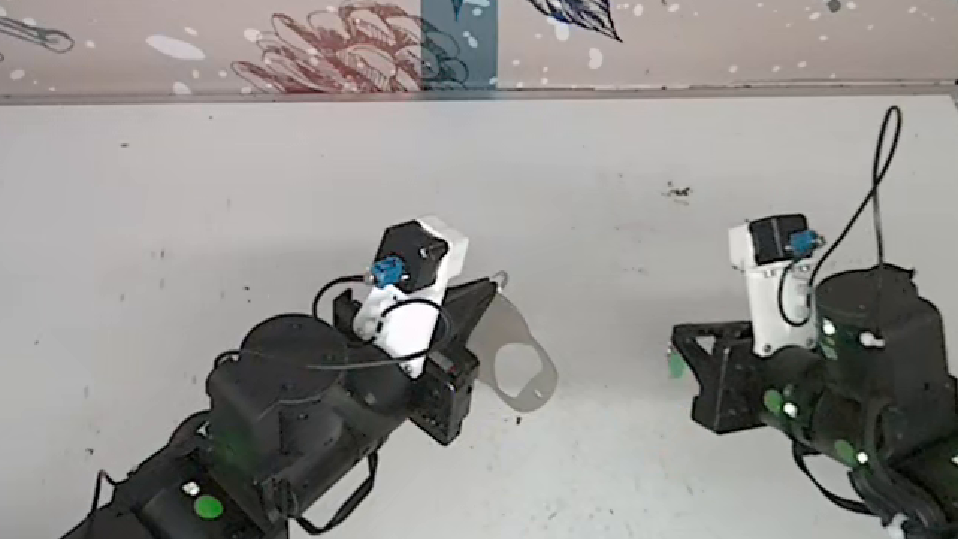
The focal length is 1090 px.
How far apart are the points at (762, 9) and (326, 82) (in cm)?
50.7
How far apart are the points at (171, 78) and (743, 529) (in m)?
0.791
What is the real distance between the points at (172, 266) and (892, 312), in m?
0.715
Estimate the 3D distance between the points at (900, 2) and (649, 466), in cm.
60.9
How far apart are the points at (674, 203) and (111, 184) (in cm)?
60.9
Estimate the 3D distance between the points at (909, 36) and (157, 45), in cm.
86.1
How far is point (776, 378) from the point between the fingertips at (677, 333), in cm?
12.3
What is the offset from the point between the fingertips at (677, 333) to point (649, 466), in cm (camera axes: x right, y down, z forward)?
0.6, 13.4, 12.7
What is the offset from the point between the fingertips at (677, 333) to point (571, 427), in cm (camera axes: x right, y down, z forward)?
-5.9, 10.5, 15.1
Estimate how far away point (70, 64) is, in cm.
126.7
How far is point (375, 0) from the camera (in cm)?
121.0
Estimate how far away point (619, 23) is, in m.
1.238
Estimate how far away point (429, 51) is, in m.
1.261
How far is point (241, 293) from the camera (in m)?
1.084
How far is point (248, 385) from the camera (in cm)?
55.8
